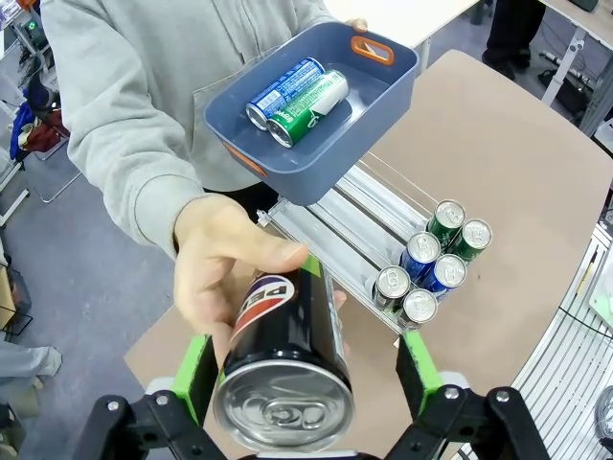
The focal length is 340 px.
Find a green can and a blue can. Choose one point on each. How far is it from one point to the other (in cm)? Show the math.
Green can: at (290, 124), depth: about 44.8 cm
Blue can: at (283, 90), depth: about 47.0 cm
Difference across the image: about 6.1 cm
Depth difference = 47.0 - 44.8 = 2.2 cm
Straight-line distance = sqrt(difference across the image^2 + depth difference^2) = sqrt(6.1^2 + 2.2^2) = 6.5 cm
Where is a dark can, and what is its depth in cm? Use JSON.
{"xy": [283, 397], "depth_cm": 11.9}
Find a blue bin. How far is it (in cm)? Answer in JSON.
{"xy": [303, 172], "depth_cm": 37.9}
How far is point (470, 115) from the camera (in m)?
0.764
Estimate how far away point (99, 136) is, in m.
0.364
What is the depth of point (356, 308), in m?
0.624
